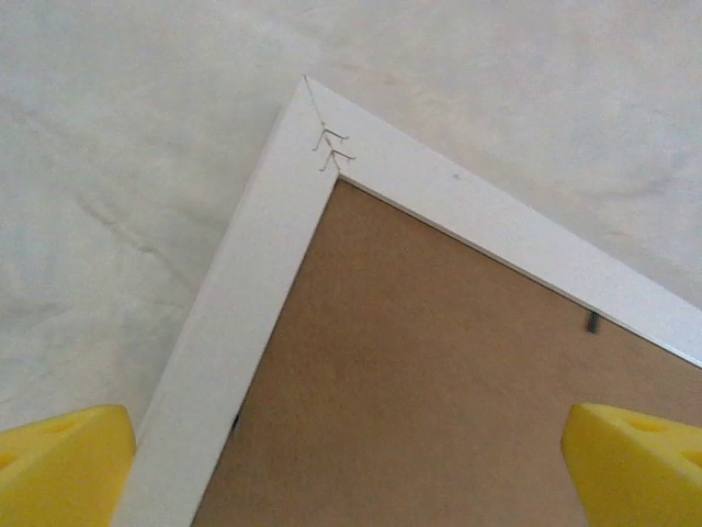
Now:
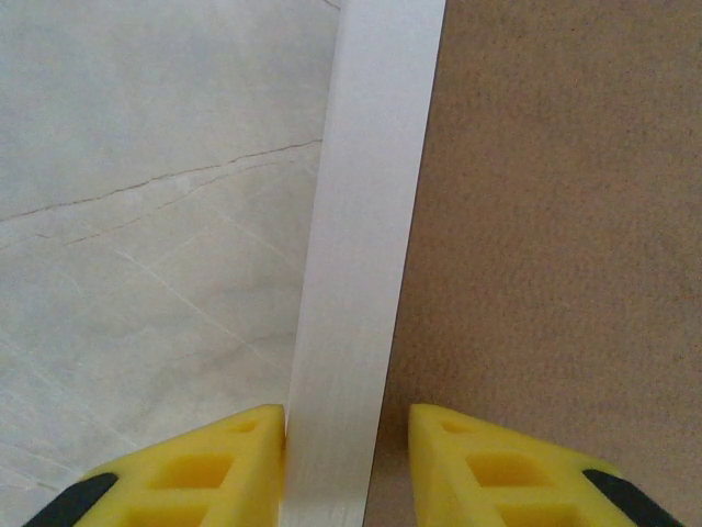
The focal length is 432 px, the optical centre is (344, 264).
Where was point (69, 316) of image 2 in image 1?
out of view
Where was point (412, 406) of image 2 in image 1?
moved
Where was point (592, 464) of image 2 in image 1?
on the gripper
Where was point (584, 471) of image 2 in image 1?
on the gripper
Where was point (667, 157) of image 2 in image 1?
out of view
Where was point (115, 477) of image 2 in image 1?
on the gripper
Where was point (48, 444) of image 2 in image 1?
out of view
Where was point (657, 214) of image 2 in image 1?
out of view
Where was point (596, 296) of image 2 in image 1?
out of view
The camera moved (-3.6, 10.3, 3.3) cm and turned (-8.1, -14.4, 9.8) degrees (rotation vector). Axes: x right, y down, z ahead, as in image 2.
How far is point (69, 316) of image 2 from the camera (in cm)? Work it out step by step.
In image 1: out of view, so can't triangulate
Depth ≈ 10.2 cm
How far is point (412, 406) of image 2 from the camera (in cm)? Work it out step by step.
In image 1: it moved, so can't triangulate
Depth ≈ 8.9 cm
